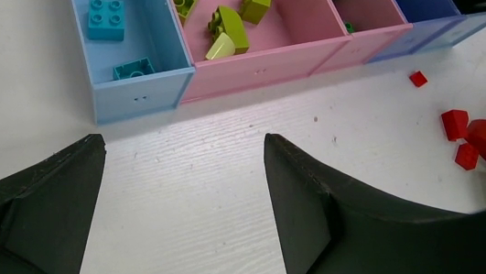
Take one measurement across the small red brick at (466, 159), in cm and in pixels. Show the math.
True span ≈ 2.6 cm
Edge pixels: (464, 168), (470, 145)
Span in the image = √((470 − 464)² + (168 − 145)²) = 24 px
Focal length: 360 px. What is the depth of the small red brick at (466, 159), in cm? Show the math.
Distance = focal length × true span ÷ span in the image = 360 × 2.6 ÷ 24 = 39.0 cm
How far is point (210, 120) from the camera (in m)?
0.33
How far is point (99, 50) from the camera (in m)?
0.33
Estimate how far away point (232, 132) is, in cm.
32.8
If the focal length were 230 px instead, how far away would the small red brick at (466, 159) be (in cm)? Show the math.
Distance = focal length × true span ÷ span in the image = 230 × 2.6 ÷ 24 = 24.9 cm
